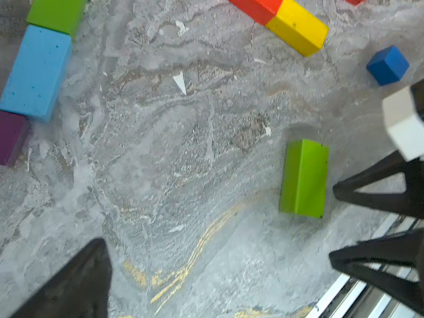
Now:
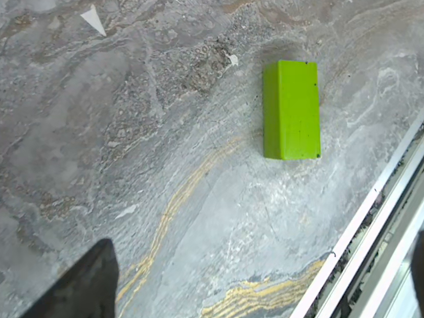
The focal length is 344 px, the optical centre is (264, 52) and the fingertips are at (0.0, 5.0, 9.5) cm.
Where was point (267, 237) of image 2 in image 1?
[271, 277]
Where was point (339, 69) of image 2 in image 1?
[342, 154]
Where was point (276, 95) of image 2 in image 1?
[297, 164]
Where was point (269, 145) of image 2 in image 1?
[285, 201]
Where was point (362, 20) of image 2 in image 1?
[363, 120]
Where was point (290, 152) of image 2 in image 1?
[299, 210]
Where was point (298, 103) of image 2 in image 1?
[311, 173]
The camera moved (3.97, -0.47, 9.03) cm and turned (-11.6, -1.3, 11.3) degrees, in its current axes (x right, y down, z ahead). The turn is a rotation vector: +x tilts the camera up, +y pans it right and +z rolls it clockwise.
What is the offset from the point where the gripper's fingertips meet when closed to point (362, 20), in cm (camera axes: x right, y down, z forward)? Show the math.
Match in image 1: (363, 120)
Lens distortion: small
Without the rotation = (363, 120) rotated by (11.6, 1.3, -11.3) degrees = (375, 29)
Disparity in x = 375 - 362 = 13 px
Pixels from centre = 375 - 264 = 111 px
Depth = (focal length * move right - pixels from centre * move ahead) / disparity = (344 * 3.97 - 111 * 9.03) / 13 = (1365.68 - 1002.33) / 13 = 363.35 / 13 = 28.0 cm
Right of the camera = (x - centre x) * depth / focal length = (362 - 264) * 28.0 / 344 = 8.0 cm
Down from the camera = (y - centre y) * depth / focal length = (20 - 52) * 28.0 / 344 = -2.6 cm
Offset = (right, down, depth) - fingertips = (8.0, -2.6, 28.0) - (0.0, 5.0, 9.5) = (8.0, -7.6, 18.5) cm
Would closing now pinch that exact spot? no
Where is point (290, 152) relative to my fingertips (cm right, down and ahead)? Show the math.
Match in image 1: (299, 210)
Lens distortion: small
Without the rotation = (299, 210) rotated by (11.6, 1.3, -11.3) degrees = (326, 123)
Disparity in x = 326 - 290 = 36 px
Pixels from centre = 326 - 264 = 62 px
Depth = (focal length * move right - pixels from centre * move ahead) / disparity = (344 * 3.97 - 62 * 9.03) / 36 = (1365.68 - 559.86) / 36 = 805.82 / 36 = 22.4 cm
Right of the camera: about 1.7 cm
Down from the camera: about 6.1 cm
Offset = (right, down, depth) - fingertips = (1.7, 6.1, 22.4) - (0.0, 5.0, 9.5) = (1.7, 1.1, 12.9) cm
Would closing now pinch that exact spot? no
